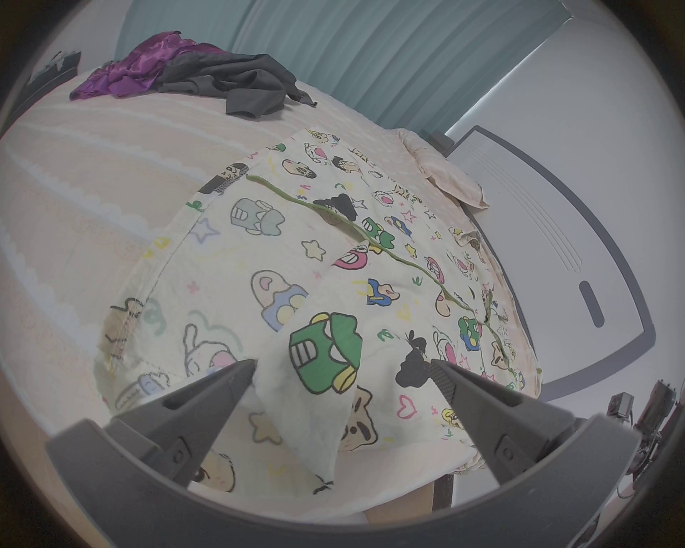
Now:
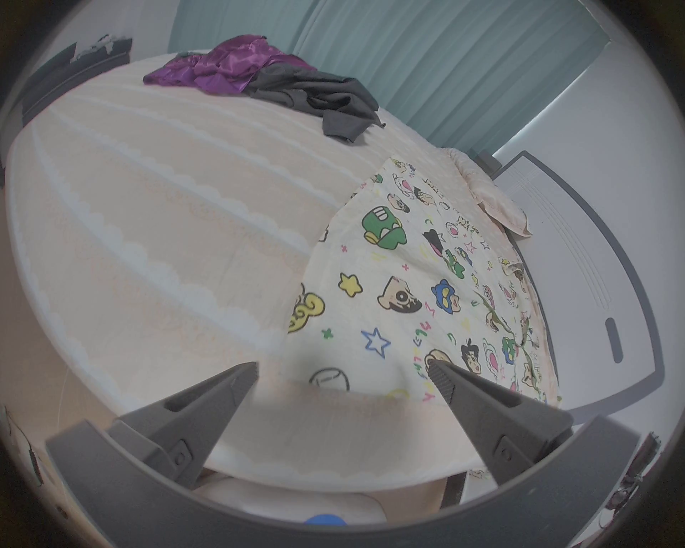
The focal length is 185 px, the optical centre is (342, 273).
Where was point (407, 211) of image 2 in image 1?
[311, 177]
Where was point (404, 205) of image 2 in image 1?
[309, 171]
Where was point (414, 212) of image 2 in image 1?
[322, 178]
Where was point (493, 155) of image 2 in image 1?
[446, 133]
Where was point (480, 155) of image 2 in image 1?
[433, 135]
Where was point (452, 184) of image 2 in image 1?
[395, 158]
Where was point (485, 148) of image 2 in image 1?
[437, 127]
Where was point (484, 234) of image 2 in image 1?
[431, 205]
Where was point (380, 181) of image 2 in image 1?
[281, 149]
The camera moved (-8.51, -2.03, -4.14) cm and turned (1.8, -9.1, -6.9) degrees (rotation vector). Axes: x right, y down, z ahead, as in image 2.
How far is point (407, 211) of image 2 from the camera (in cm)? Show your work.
In image 1: (311, 177)
Lens distortion: too large to triangulate
Depth ≈ 25.5 cm
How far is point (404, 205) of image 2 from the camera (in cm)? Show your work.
In image 1: (309, 171)
Lens distortion: too large to triangulate
Depth ≈ 26.1 cm
